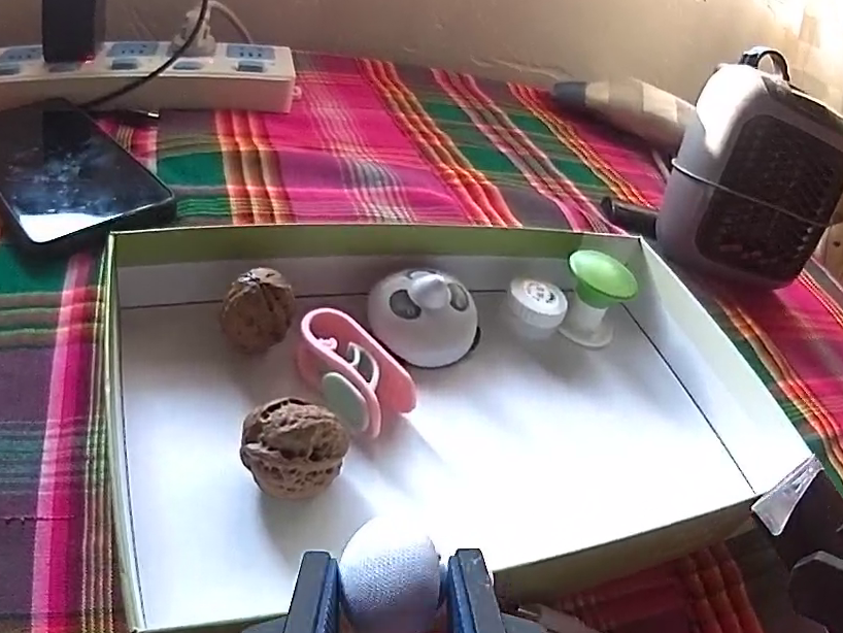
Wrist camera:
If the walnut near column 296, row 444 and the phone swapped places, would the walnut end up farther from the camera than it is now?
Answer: yes
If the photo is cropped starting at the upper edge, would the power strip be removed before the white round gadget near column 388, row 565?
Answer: yes
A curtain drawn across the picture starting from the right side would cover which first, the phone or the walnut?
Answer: the walnut
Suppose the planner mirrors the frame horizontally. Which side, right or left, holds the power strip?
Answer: right
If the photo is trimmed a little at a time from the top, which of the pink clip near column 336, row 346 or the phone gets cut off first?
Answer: the phone
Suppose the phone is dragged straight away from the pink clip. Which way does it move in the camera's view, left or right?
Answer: left
